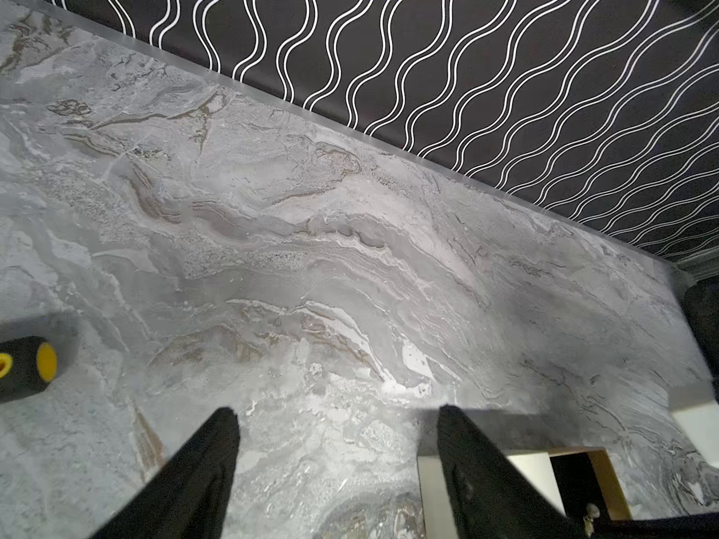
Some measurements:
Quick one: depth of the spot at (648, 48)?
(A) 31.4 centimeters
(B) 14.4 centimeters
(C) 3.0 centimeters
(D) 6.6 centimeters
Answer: A
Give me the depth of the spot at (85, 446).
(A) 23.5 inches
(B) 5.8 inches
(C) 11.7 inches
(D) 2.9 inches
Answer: B
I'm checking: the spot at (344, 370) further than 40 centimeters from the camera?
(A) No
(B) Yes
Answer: A
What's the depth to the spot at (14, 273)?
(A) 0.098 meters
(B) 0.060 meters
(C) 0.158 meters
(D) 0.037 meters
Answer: C
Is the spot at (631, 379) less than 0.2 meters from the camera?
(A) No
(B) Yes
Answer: A
